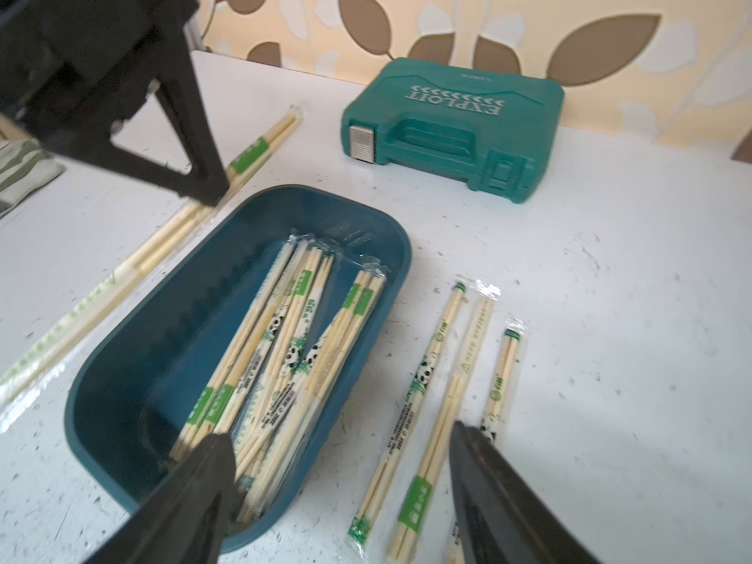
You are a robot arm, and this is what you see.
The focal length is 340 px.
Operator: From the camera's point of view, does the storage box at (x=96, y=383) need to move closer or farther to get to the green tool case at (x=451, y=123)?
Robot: Farther.
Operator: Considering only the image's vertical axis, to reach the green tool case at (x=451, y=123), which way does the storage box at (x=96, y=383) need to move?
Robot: Up.
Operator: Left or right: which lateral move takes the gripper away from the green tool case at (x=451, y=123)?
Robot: Left.
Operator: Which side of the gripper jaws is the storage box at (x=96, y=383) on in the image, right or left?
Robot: Left.
